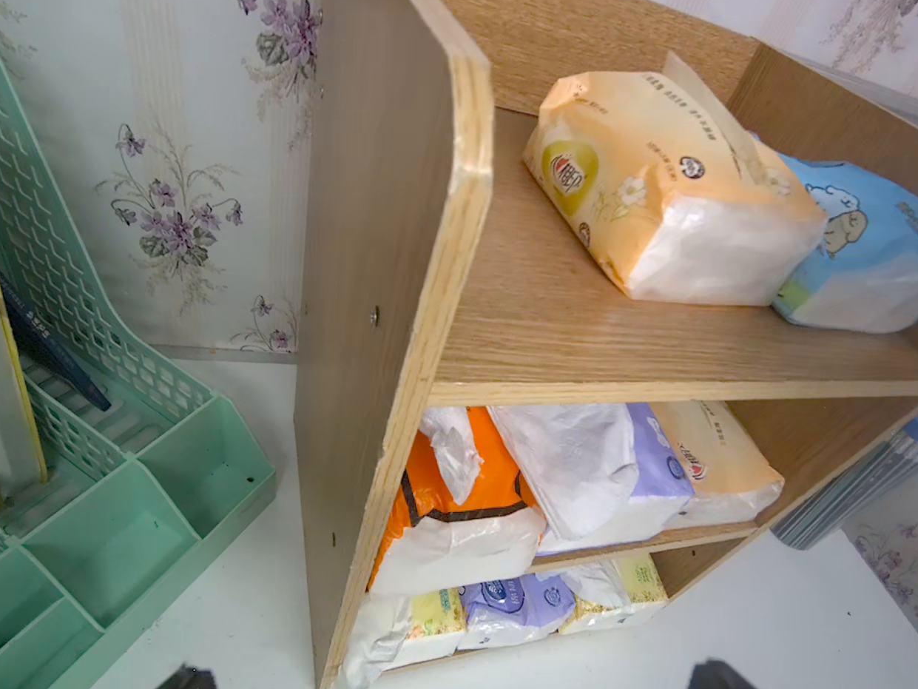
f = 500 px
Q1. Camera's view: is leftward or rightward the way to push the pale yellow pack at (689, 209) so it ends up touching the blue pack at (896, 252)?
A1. rightward

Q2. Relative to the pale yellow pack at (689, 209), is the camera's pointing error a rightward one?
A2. no

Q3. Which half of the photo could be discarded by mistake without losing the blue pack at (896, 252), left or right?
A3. left

